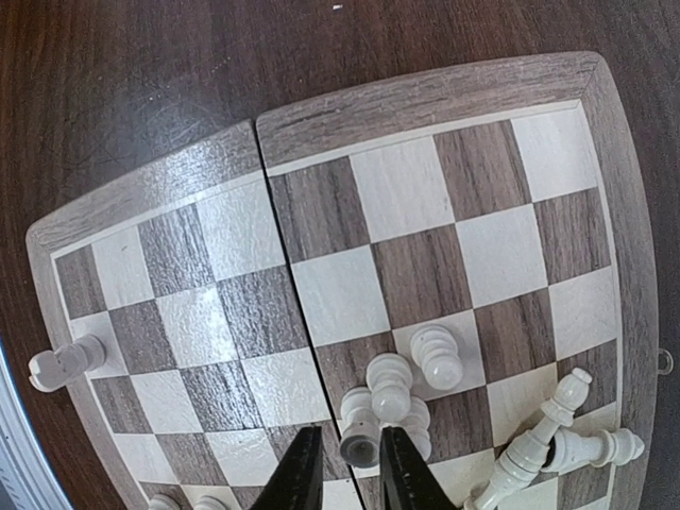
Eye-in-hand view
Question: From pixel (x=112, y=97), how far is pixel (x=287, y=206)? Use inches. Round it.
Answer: Roughly 5 inches.

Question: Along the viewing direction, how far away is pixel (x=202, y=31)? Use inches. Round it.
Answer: The camera is 6 inches from pixel (x=202, y=31).

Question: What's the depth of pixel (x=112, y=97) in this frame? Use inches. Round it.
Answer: About 6 inches from the camera.

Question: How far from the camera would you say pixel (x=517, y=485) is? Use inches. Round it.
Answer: I'd estimate 4 inches.

